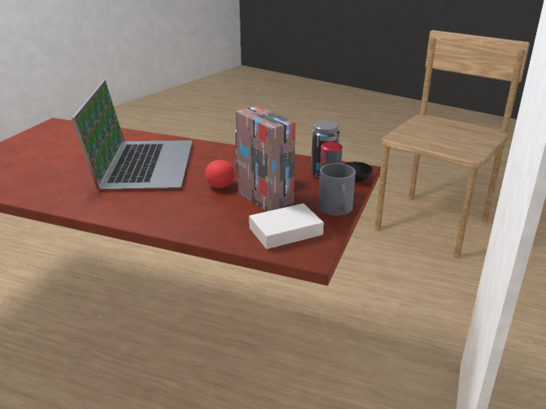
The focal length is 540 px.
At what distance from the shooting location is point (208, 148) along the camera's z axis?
1.666 m

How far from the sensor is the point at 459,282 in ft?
7.175

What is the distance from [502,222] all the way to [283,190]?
1.693ft

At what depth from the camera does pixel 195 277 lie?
2.217 m

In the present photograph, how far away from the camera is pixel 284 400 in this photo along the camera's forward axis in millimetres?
1667

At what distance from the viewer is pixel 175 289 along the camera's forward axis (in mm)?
2152

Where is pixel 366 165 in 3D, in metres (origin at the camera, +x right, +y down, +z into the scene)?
(0.257, -0.107, 1.493)

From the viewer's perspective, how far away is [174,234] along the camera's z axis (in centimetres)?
122.9

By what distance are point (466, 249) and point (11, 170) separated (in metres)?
1.844

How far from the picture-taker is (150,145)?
1658 millimetres

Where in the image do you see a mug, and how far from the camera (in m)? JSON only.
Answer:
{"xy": [336, 189], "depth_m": 1.273}

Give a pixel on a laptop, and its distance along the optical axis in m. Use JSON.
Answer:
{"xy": [123, 157], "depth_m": 1.580}

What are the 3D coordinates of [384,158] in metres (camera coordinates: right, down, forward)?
(0.487, -0.200, 2.356)

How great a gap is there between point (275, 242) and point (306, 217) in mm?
102

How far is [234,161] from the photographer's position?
1586 millimetres

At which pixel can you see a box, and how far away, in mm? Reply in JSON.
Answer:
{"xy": [266, 157], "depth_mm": 1252}

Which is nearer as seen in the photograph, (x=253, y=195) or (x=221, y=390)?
(x=253, y=195)

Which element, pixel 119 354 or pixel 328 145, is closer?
pixel 328 145

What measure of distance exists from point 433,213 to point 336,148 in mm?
1505
